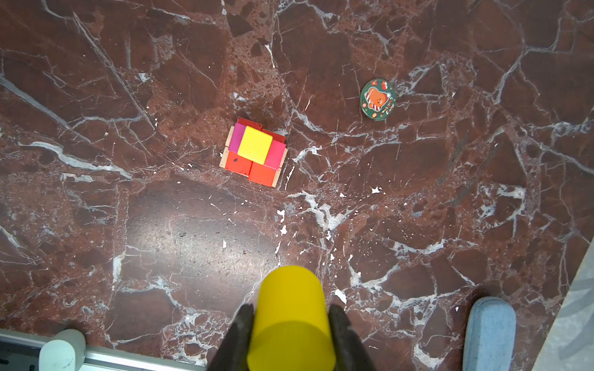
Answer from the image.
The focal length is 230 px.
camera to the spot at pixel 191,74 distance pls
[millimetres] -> Its depth is about 277 mm.
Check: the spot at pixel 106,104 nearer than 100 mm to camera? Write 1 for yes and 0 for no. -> 0
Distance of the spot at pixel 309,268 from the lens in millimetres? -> I'd estimate 340 mm.
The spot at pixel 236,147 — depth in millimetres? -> The spot at pixel 236,147 sits about 255 mm away.
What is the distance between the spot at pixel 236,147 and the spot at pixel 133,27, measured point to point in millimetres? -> Somewhere around 180 mm.
